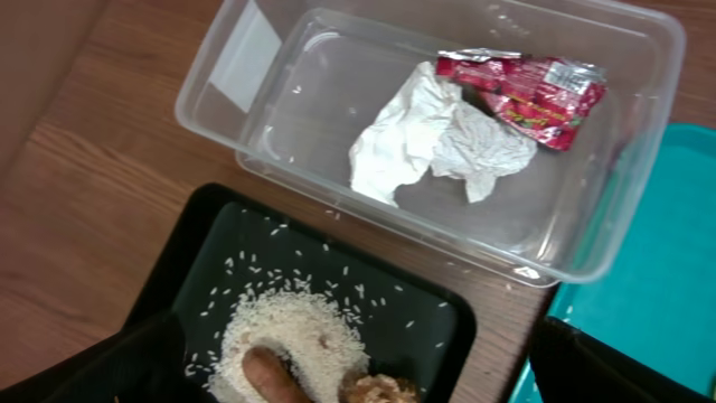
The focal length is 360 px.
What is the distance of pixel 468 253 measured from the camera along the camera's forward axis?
1.020 feet

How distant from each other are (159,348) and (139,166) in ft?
1.221

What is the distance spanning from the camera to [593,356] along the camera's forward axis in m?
0.072

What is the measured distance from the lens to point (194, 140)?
0.389m

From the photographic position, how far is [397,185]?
326 mm

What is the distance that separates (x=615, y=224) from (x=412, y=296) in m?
0.164

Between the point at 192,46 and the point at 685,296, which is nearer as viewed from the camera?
the point at 685,296

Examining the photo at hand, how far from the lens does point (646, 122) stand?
0.225 meters

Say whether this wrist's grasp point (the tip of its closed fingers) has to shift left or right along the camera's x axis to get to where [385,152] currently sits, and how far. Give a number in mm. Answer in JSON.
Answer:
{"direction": "right", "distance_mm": 24}

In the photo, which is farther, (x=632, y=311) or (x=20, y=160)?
(x=20, y=160)

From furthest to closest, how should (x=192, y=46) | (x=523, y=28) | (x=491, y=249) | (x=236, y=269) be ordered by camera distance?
(x=192, y=46), (x=236, y=269), (x=523, y=28), (x=491, y=249)

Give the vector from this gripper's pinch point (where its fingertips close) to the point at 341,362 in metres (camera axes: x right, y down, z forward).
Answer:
(-0.014, 0.103, 0.215)

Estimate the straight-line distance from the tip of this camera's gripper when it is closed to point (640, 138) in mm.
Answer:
231

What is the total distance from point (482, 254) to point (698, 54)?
0.267m

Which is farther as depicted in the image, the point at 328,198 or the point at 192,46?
the point at 192,46

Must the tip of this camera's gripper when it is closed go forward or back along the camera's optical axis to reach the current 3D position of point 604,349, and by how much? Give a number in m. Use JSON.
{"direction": "back", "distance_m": 0.022}

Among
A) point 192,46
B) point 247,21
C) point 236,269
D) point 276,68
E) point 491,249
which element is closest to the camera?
point 491,249

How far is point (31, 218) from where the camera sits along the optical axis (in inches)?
15.85

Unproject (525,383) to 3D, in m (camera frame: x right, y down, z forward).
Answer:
(0.132, 0.144, 0.287)

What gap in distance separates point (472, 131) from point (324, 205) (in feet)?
0.491

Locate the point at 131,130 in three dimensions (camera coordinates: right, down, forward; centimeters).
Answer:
(-25.6, -8.1, 40.5)

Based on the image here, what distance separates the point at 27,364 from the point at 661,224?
0.610m

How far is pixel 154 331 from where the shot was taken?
0.272 ft

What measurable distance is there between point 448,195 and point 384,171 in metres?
0.061

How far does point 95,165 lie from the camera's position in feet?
1.325

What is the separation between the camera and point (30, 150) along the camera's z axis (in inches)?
16.66

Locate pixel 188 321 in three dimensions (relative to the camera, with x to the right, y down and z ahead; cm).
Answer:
(-16.3, 11.4, 34.6)
